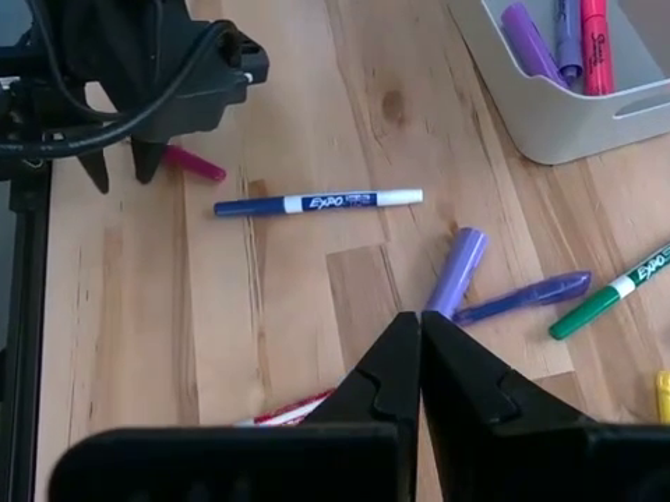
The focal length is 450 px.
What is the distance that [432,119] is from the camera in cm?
32.2

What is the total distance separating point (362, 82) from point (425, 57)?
0.173 ft

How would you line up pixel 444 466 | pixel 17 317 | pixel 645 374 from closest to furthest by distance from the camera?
pixel 444 466 → pixel 645 374 → pixel 17 317

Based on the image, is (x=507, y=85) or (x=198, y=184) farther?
(x=198, y=184)

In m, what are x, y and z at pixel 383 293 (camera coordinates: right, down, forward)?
(0.031, 0.027, 0.284)

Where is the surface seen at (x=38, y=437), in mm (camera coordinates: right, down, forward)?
(-173, 110, 283)

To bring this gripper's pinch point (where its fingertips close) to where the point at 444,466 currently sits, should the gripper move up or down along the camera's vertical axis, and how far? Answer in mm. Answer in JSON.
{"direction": "down", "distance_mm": 20}

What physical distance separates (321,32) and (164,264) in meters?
0.21

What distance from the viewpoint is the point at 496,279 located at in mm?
277

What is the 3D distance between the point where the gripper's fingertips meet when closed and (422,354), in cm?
2.5

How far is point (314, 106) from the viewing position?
338 mm

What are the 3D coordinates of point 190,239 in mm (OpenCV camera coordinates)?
(-95, -8, 314)

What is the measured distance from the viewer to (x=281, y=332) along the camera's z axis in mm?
284

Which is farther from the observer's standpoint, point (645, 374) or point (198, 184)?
point (198, 184)

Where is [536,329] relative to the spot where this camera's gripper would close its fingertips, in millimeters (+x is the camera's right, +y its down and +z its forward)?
(100, 29, 156)

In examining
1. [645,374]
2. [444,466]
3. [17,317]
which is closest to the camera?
[444,466]

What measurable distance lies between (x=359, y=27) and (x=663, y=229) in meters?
0.27

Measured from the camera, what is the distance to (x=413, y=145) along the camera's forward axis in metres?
0.32

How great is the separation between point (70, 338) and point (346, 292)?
0.18m

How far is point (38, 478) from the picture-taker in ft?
0.90

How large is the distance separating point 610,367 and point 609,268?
0.202ft

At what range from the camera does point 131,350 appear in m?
0.29

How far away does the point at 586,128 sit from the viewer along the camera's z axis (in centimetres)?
25.1

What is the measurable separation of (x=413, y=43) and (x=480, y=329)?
0.739 ft

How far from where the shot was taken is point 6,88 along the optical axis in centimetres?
25.3

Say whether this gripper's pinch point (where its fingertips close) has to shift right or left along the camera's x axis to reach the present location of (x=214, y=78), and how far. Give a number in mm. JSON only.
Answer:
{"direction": "left", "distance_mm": 82}
